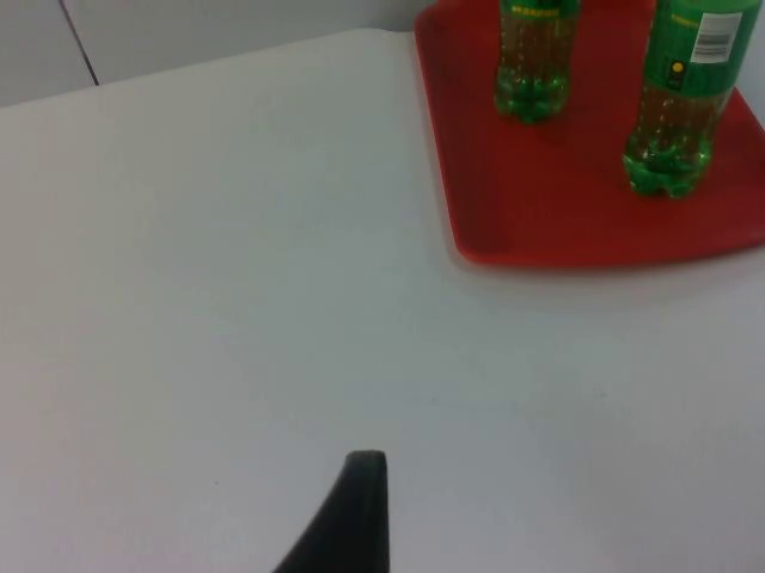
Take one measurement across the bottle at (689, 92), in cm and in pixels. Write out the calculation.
Actual size ≈ 5.5 cm
Edge pixels: (643, 78), (724, 104)
Size in the image = √((724 - 643)² + (104 - 78)²) = 85 px
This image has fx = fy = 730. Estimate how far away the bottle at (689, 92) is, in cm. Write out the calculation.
Distance = focal length × actual size / size in the image = 730 × 5.5 / 85 = 47.2 cm
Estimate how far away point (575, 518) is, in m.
0.405
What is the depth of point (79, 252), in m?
0.564
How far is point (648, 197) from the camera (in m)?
0.558
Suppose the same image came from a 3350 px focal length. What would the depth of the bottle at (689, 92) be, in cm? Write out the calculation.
Distance = focal length × actual size / size in the image = 3350 × 5.5 / 85 = 216.8 cm
